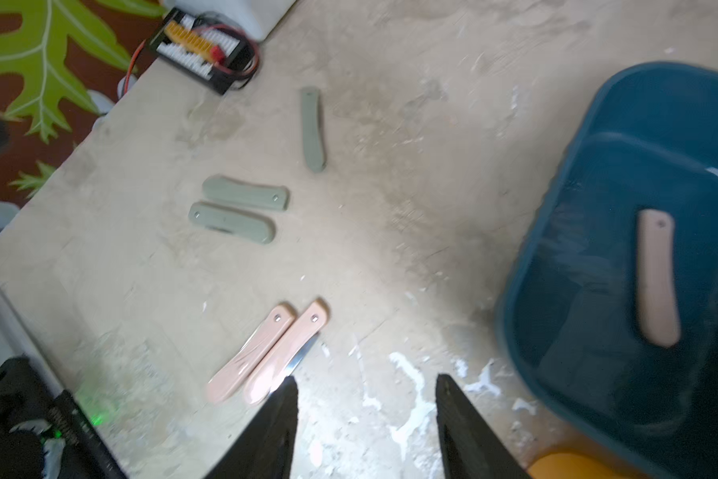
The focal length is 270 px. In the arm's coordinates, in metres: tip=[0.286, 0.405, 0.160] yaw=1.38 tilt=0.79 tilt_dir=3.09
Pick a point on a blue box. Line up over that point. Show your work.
Blue box: at (584, 270)
Where the gripper would land: (388, 357)
Gap right in the picture ≈ 0.163 m
Gap up in the picture ≈ 0.066 m
Picture right, in the arm's axes = (cos(yaw), sin(yaw)) = (cos(1.38), sin(1.38)) = (0.190, 0.982)
Picture up, in the arm's axes = (-sin(yaw), cos(yaw)) = (-0.982, 0.190)
Move = gap right × picture right + gap up × picture up = 0.163 × (0.190, 0.982) + 0.066 × (-0.982, 0.190) = (-0.034, 0.173) m
Goal = tip + move = (0.286, 0.405) + (-0.034, 0.173) = (0.252, 0.578) m
Distance to move = √((-0.034)² + 0.173²) = 0.176 m
Already lined up (within 0.02 m)? 0.176 ≥ 0.02, so no
